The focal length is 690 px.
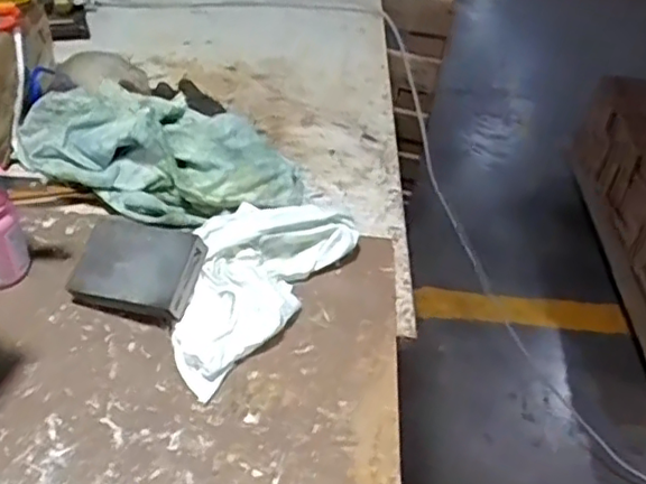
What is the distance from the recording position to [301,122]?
930 mm

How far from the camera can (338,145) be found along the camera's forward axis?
2.863ft

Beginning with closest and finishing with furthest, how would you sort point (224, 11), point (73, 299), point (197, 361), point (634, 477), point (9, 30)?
point (197, 361) < point (73, 299) < point (9, 30) < point (224, 11) < point (634, 477)

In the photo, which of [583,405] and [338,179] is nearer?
[338,179]

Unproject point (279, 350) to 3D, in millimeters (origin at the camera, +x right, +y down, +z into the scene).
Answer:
(-36, 91, 580)

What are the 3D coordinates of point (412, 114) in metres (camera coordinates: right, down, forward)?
(0.207, -0.295, 1.609)

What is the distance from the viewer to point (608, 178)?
2.16 metres

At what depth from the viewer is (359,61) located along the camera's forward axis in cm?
104.4

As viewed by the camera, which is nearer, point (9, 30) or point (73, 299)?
point (73, 299)

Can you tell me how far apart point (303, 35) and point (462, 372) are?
99.7 centimetres

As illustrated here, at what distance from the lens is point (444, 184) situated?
2.56 metres

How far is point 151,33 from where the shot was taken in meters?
1.16

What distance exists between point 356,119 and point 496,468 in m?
0.99

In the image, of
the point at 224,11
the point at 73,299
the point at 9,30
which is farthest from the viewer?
the point at 224,11

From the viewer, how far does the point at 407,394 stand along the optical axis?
5.547 ft

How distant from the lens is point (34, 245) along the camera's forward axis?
2.176 ft

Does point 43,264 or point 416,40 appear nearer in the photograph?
point 43,264

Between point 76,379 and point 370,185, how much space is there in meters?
0.40

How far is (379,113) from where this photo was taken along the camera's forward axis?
95.1 cm

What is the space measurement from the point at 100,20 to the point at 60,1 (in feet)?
0.27

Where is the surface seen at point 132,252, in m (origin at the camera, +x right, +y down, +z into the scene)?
(-0.164, 0.009, 0.597)

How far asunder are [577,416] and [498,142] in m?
1.33

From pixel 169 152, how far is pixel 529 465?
4.051 ft
